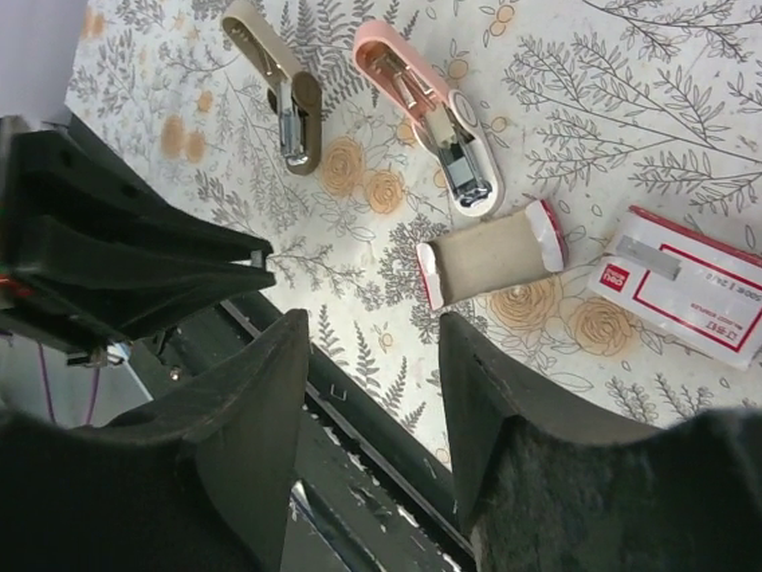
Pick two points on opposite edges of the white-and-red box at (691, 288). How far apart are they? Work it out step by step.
True span ≈ 4.1 cm
Edges: (668, 332), (717, 240)
Span in pixels = √((717 − 668)² + (332 − 240)²) = 104 px
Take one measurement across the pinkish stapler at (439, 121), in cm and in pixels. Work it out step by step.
True span ≈ 11.0 cm
Edges: (368, 22), (499, 205)
Span in pixels = √((499 − 368)² + (205 − 22)²) = 225 px
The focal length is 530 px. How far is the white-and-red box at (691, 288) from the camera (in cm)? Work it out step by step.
Distance = focal length × true span ÷ span in pixels = 530 × 4.1 ÷ 104 = 20.9 cm
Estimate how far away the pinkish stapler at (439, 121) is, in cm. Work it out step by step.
Distance = focal length × true span ÷ span in pixels = 530 × 11.0 ÷ 225 = 25.9 cm
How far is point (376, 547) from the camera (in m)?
0.321
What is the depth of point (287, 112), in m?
0.353
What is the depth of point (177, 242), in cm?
25.1
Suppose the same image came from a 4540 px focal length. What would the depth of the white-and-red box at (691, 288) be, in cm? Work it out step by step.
Distance = focal length × true span ÷ span in pixels = 4540 × 4.1 ÷ 104 = 179.0 cm
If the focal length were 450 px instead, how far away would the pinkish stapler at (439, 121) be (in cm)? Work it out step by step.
Distance = focal length × true span ÷ span in pixels = 450 × 11.0 ÷ 225 = 22.0 cm
